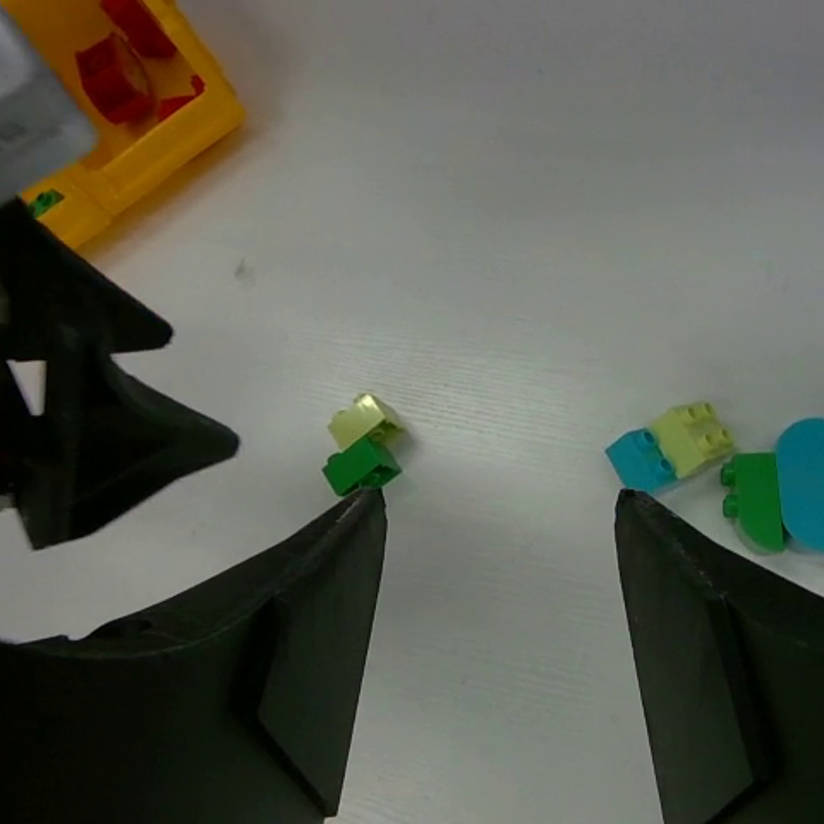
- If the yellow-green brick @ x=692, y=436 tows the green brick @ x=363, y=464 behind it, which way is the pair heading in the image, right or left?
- Right.
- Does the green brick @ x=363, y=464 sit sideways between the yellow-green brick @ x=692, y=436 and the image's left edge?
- Yes.
